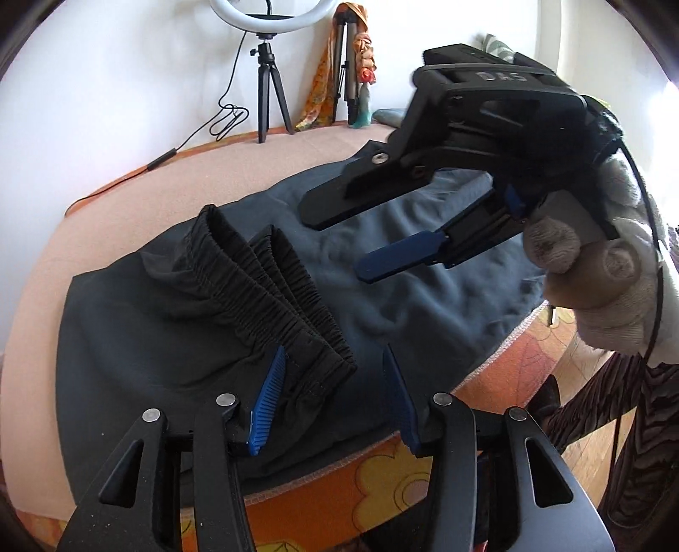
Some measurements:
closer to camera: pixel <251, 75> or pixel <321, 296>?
Pixel <321, 296>
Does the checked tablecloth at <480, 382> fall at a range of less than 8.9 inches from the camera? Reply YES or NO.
Not found
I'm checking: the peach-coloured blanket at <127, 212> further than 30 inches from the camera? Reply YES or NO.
NO
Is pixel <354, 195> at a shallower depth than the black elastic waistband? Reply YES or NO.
YES
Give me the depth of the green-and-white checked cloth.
No green-and-white checked cloth visible
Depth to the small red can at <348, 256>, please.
No small red can visible
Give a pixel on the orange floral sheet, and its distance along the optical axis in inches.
<382, 476>, 3.9 inches
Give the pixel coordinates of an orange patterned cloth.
<327, 77>
